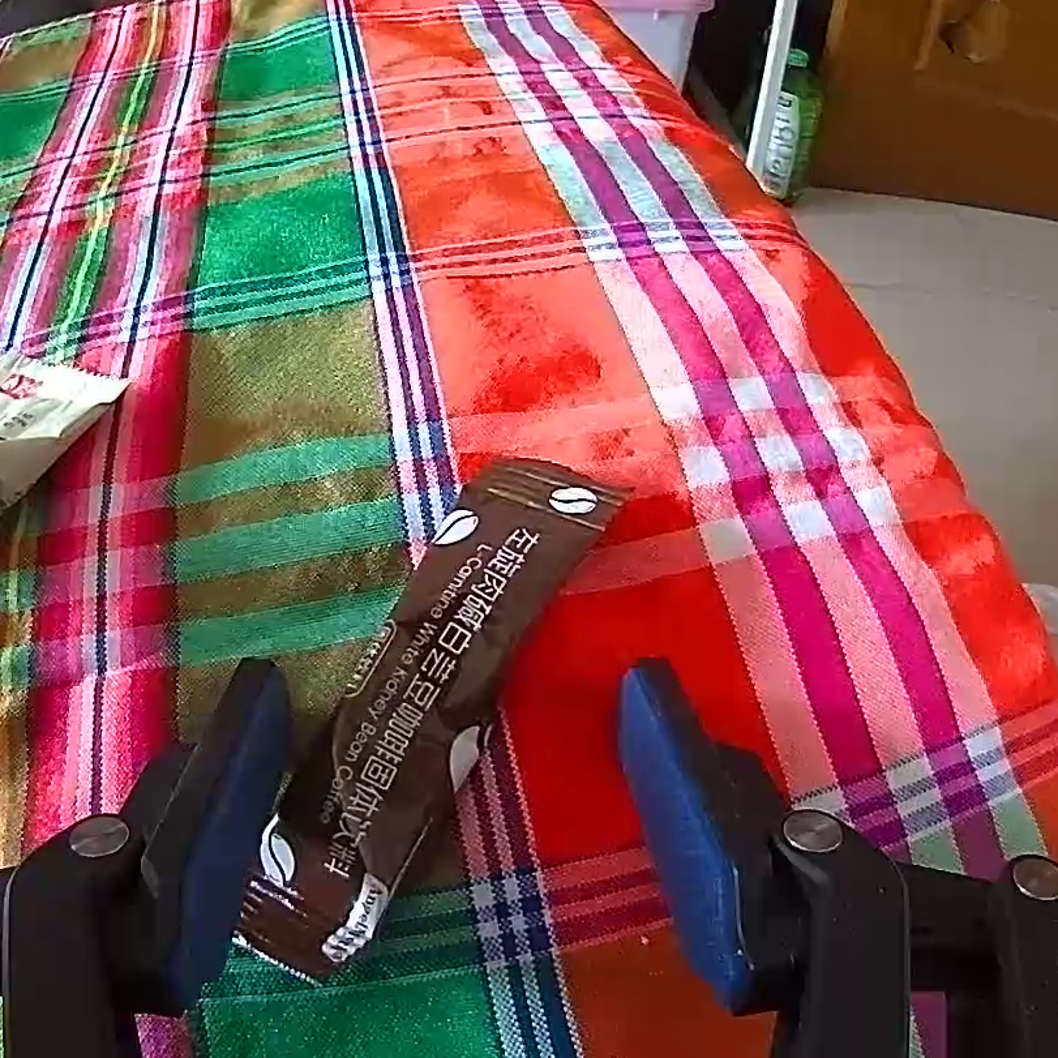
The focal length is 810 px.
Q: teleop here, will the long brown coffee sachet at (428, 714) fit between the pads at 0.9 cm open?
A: no
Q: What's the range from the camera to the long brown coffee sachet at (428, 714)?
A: 0.115 m
